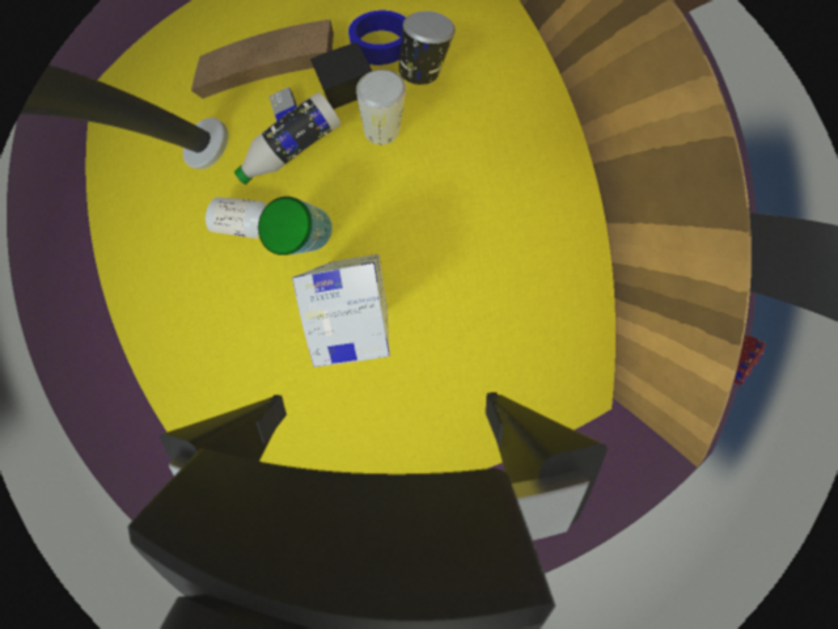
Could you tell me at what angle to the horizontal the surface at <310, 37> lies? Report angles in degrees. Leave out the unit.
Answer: 0
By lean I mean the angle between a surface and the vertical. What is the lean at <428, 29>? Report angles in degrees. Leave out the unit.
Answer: 90
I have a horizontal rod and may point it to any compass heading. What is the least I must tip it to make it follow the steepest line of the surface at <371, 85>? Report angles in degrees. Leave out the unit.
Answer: 0
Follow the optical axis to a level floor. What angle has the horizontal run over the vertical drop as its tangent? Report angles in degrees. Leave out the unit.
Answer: 17
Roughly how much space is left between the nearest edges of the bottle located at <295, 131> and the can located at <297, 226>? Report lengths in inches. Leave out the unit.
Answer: 2.7
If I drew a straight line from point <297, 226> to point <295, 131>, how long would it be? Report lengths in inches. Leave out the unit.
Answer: 6.0
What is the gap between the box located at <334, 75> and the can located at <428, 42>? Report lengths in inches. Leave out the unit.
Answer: 2.0
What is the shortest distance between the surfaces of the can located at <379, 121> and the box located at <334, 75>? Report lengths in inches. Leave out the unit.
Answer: 1.6
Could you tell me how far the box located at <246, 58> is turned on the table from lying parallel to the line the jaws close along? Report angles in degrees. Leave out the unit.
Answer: 0
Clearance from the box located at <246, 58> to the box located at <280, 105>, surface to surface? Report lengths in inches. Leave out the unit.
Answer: 1.8
